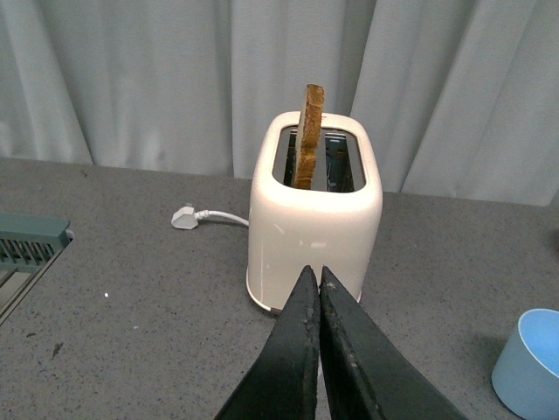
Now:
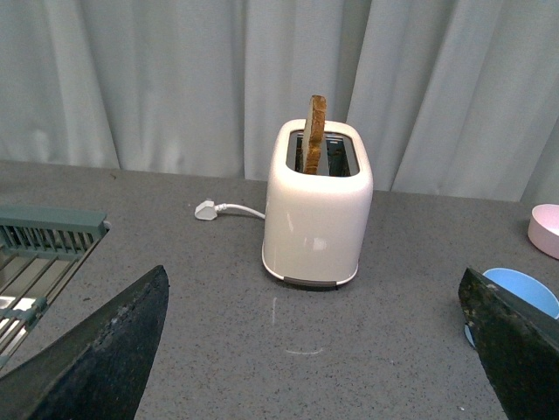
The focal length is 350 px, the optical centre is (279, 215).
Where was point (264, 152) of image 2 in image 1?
[255, 148]
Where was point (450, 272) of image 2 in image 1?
[471, 298]
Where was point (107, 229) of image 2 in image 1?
[71, 239]
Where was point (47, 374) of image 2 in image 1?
on the gripper
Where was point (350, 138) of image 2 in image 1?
[355, 137]
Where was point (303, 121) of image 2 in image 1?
[297, 114]
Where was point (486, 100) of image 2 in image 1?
[518, 88]
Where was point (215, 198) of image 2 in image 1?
[197, 201]
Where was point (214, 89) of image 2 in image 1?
[196, 74]
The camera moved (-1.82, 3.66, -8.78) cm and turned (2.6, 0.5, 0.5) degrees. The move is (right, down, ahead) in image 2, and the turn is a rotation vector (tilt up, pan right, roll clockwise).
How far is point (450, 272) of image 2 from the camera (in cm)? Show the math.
Match in image 1: (471, 298)
Lens distortion: small
With the camera's turn undone = (471, 298) rotated by (-2.6, -0.5, -0.5) degrees = (470, 313)
Disparity in y = 313 - 272 = 41 px
Pixels from centre = 313 - 215 = 98 px
Depth = (focal length * move down - pixels from centre * move ahead) / disparity = (350 * 3.66 - 98 * (-8.78)) / 41 = (1281 - (-860.44)) / 41 = 2141.44 / 41 = 52.2 cm
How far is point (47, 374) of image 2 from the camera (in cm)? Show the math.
Match in image 1: it moves with the camera, so can't triangulate
Depth ≈ 6.1 cm
